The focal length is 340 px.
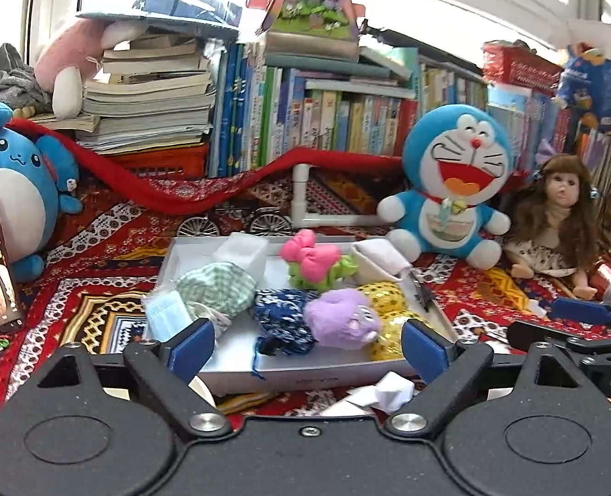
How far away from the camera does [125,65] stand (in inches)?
16.01

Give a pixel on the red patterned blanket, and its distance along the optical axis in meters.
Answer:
[97,268], 0.406 meters

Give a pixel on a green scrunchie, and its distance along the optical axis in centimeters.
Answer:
[344,267], 39.5 centimeters

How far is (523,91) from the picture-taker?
23.82 inches

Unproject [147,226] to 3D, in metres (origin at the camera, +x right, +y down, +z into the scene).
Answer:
(-0.241, -0.031, 0.484)

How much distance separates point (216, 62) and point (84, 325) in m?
0.401

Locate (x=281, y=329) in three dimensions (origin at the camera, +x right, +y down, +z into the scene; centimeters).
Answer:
(-2.2, 7.6, 31.6)

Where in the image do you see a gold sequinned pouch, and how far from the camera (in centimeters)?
(384, 302), 35.1 centimeters

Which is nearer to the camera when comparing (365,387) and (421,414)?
(421,414)

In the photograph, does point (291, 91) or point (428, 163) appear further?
point (291, 91)

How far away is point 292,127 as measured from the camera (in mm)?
543

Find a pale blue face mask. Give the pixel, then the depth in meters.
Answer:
[168, 320], 0.287 meters

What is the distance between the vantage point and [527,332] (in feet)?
0.589

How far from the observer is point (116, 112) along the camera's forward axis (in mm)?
403

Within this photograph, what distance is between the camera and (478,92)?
622mm

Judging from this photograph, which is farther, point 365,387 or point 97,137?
point 97,137

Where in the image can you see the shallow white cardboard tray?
[308, 376]

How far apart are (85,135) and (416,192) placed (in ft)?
1.651

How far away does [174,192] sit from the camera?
47.7 centimetres

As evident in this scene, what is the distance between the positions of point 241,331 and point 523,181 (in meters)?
0.566

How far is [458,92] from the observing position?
24.15 inches

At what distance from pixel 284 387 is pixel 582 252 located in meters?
0.538

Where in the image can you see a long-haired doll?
(556, 222)
